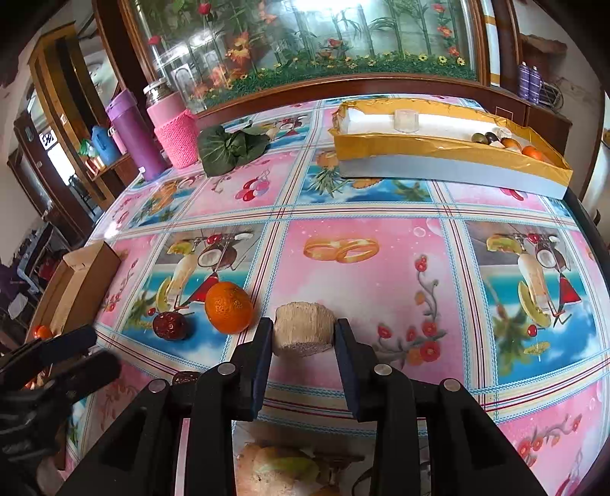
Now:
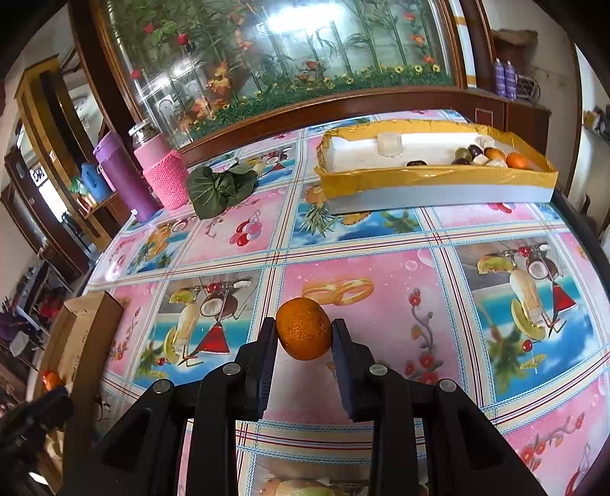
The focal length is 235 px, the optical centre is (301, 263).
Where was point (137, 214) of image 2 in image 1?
[144, 172]
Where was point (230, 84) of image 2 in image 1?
[249, 55]
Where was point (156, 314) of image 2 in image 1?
[152, 264]
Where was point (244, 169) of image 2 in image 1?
[257, 131]
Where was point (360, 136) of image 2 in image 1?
[377, 110]
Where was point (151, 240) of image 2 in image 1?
[156, 196]
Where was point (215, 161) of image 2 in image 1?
[229, 125]
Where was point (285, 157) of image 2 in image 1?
[299, 124]
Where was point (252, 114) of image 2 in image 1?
[269, 86]
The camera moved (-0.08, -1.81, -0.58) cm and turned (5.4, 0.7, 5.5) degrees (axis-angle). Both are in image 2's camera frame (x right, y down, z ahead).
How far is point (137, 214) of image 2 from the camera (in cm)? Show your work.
Match in image 1: (144, 172)
Lens distortion: too large to triangulate
Depth ~ 41.8 cm
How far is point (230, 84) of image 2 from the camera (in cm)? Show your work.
Match in image 1: (249, 55)
Lens distortion: too large to triangulate
Depth ~ 91.2 cm
